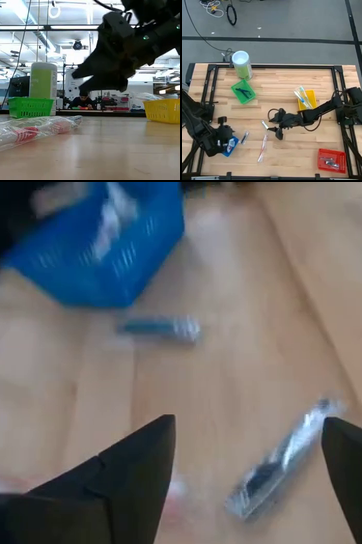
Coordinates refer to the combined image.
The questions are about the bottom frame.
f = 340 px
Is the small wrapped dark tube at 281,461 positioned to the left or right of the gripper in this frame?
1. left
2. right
2
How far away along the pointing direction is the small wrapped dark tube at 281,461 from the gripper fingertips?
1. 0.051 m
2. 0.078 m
1
